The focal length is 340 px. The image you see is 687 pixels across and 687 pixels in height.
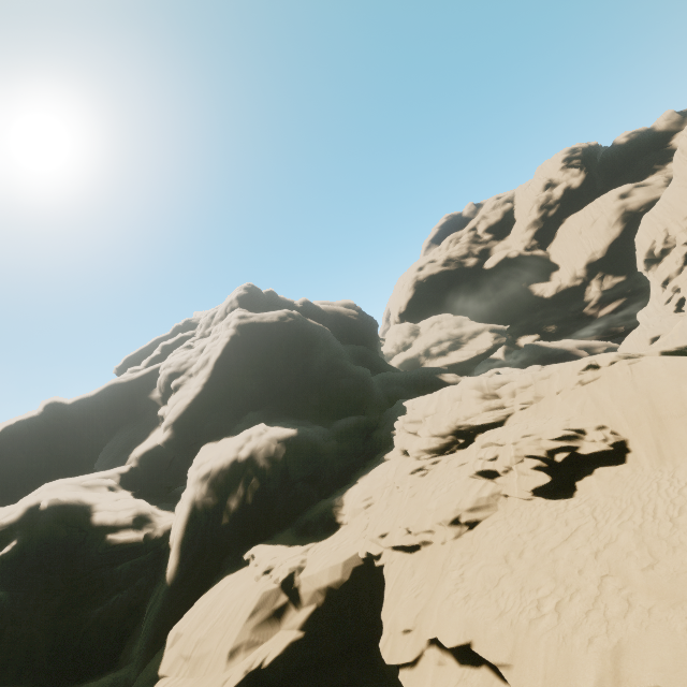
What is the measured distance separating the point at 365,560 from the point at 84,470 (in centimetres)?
4143

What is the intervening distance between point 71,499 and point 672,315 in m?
82.7

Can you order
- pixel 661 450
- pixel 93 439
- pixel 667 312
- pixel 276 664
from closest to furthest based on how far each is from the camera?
pixel 661 450 → pixel 276 664 → pixel 93 439 → pixel 667 312

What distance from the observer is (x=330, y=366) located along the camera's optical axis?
44.2 m

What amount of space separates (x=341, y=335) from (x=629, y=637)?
58074 mm

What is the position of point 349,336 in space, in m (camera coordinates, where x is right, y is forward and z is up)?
(1.09, 63.44, 1.29)

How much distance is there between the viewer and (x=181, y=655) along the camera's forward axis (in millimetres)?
15922

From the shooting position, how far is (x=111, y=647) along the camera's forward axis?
2375cm

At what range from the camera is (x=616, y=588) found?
25.1 feet

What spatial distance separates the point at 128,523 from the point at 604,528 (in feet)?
85.1

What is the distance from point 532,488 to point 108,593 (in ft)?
88.0

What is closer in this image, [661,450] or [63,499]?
[661,450]

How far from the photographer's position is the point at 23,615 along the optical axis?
20.6m

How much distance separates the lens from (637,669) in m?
5.70

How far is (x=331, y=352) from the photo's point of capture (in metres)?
48.8

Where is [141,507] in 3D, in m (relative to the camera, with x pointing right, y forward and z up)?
(-14.57, 24.73, -11.79)

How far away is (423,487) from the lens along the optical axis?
59.4ft

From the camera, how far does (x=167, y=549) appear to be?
23.5 m

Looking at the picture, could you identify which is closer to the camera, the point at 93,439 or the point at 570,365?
the point at 570,365

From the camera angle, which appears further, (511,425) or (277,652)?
(511,425)

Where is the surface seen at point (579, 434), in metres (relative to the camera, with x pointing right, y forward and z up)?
(9.83, 14.33, -3.78)

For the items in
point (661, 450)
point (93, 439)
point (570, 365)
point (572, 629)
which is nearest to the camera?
point (572, 629)

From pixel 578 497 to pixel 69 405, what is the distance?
5242 centimetres
